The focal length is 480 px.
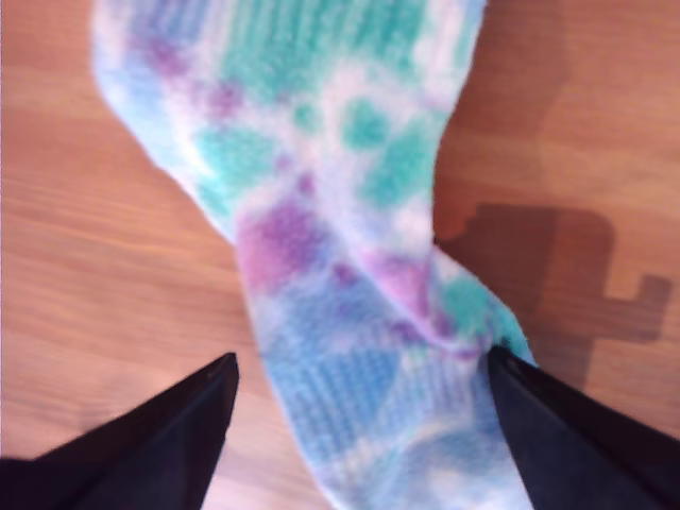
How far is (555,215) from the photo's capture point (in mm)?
115

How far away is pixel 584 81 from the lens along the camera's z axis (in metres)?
0.10

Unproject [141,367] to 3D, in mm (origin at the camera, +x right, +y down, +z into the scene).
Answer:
(-74, 38, 174)

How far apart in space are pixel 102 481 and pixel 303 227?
68 millimetres

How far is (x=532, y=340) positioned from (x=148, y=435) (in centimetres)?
9.7

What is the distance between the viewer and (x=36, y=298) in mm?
174

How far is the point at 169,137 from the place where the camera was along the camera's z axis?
0.413 ft

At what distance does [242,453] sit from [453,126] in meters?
0.14

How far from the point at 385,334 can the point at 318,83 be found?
0.06m

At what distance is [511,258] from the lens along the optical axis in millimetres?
122

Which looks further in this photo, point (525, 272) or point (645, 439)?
point (525, 272)

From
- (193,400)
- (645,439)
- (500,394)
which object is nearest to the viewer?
(645,439)

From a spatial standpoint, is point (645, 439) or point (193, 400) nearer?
point (645, 439)

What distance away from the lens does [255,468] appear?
18.0cm

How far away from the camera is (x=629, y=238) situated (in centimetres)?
11.3

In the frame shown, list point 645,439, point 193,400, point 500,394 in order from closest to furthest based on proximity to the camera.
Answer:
point 645,439
point 193,400
point 500,394

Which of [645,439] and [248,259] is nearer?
[645,439]

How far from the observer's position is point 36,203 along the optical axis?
0.16m

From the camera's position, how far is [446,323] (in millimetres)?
120

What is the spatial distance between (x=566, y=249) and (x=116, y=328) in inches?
5.76

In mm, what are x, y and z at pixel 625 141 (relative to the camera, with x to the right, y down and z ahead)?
(60, -26, 105)

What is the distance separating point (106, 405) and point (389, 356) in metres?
0.13

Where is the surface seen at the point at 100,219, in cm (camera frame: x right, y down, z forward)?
(-7.7, -1.3, 15.1)
